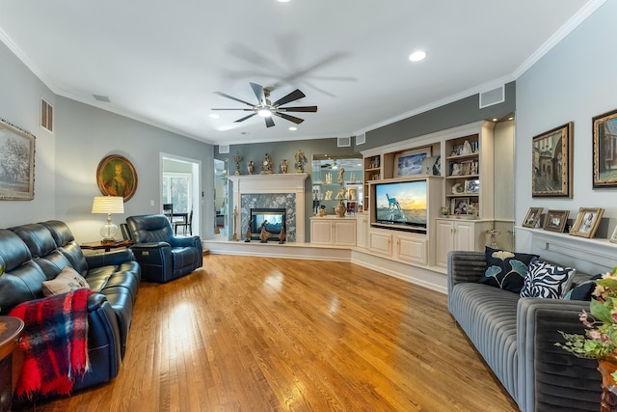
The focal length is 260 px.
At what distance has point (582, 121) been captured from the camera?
2205mm

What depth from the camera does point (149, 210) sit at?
520cm

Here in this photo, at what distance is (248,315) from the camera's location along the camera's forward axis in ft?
9.98

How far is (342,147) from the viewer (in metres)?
6.15

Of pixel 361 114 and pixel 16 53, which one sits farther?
pixel 361 114

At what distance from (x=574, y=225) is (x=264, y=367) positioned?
2.80 metres

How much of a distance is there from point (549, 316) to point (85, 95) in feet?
18.5

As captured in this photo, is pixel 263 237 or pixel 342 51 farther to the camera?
pixel 263 237

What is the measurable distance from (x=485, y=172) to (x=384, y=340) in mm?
2736

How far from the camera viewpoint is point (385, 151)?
5.12m

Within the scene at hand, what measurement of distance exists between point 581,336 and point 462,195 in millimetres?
2967

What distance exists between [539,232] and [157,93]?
492cm

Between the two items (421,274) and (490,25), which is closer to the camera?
(490,25)

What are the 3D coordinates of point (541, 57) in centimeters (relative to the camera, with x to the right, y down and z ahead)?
(242, -155, 271)

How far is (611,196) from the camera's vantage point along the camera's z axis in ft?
6.46

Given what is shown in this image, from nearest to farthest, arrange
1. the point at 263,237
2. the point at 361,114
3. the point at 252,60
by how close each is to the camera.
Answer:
1. the point at 252,60
2. the point at 361,114
3. the point at 263,237

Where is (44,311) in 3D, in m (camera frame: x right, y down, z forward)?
(-1.71, 0.68, 1.69)

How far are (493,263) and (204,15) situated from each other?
350 centimetres

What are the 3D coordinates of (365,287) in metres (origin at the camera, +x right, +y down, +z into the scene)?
(0.89, 1.26, 4.05)

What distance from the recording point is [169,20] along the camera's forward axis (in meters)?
2.21

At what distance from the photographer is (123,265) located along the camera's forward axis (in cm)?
345

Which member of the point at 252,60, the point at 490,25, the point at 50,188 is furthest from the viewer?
the point at 50,188

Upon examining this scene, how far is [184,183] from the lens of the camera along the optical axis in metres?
8.79
